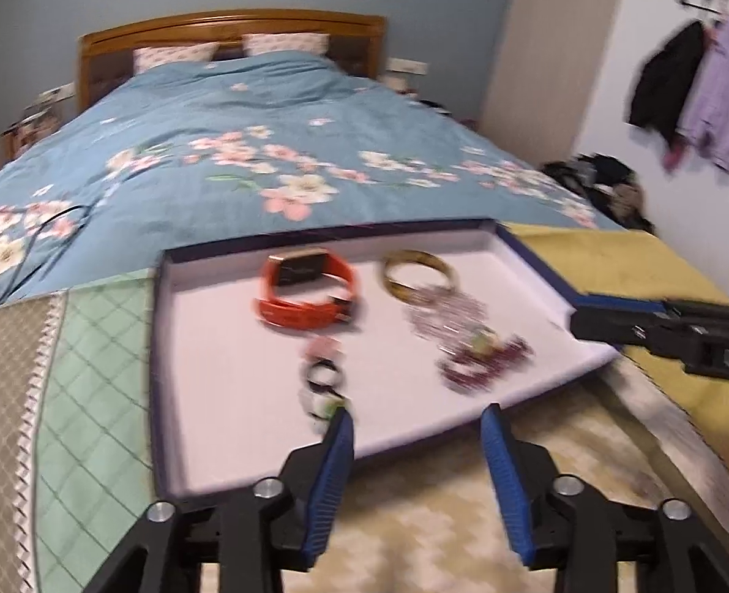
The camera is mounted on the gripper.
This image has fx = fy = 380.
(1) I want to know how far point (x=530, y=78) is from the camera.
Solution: around 192.5 centimetres
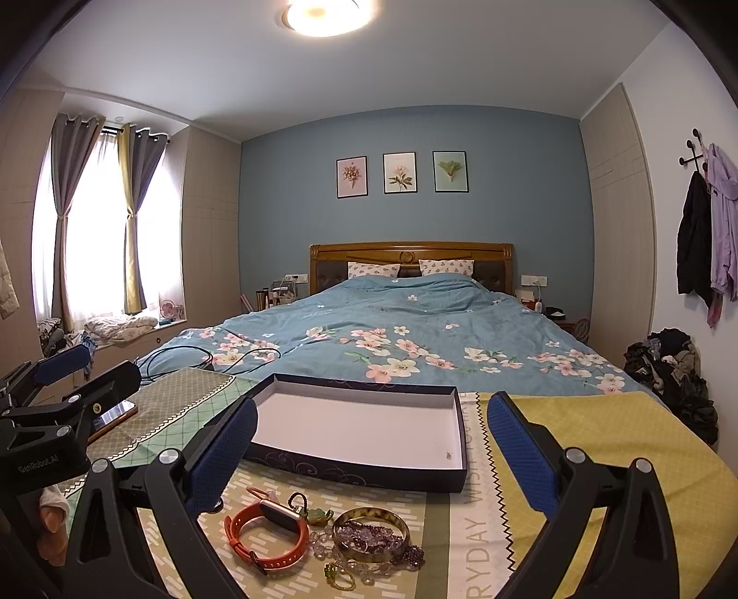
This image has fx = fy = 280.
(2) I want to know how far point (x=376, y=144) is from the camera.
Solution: around 228.3 centimetres
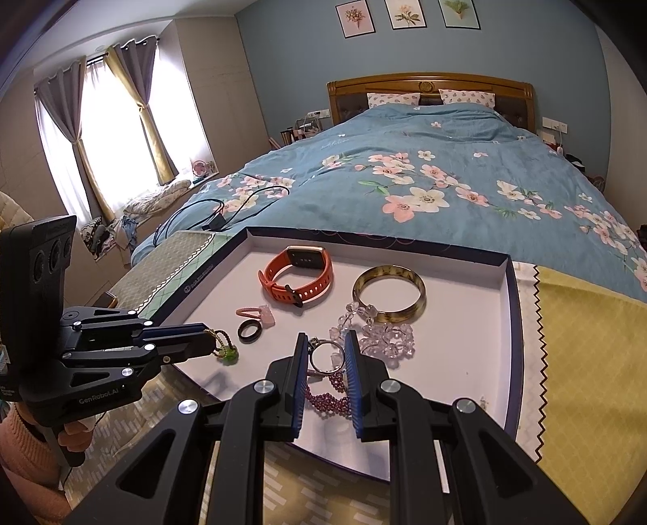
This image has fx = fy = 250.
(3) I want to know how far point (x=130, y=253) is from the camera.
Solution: around 156.5 centimetres
